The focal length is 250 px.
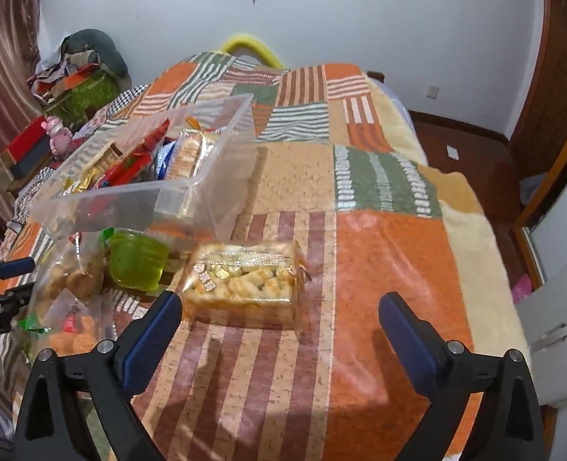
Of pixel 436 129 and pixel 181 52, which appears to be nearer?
pixel 181 52

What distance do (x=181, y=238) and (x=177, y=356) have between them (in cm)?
8.8

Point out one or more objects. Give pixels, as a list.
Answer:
- red box (26,145)

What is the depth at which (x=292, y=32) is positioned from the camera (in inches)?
43.72

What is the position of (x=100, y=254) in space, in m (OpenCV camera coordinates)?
(-0.130, 0.017, 0.140)

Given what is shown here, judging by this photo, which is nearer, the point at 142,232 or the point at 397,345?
the point at 397,345

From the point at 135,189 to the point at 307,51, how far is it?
1527mm

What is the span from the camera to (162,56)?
120.1cm

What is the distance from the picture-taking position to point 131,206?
15.1cm

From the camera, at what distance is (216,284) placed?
0.463 ft

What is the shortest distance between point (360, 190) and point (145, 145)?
195 mm

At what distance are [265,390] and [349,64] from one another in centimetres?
73.9

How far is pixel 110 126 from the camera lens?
52.6 cm

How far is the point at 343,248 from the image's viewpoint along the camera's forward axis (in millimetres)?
177

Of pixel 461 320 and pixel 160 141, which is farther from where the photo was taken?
pixel 160 141

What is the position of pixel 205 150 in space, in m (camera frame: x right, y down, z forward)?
(-0.062, -0.063, 0.182)

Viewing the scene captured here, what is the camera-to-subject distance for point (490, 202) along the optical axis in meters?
1.022

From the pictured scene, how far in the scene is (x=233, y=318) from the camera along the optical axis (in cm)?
14.7
